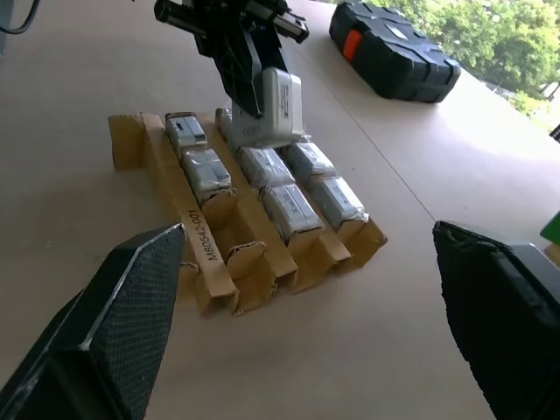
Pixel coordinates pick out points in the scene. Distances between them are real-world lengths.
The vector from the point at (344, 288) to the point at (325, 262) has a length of 1.3in.
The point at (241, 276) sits 9.3in from the camera.
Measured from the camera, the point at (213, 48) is 8.9in away.
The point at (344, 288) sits 10.4in from the camera.
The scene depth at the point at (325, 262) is 9.7in.
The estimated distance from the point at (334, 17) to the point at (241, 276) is 22.1in.
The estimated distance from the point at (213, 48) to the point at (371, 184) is 8.5in.
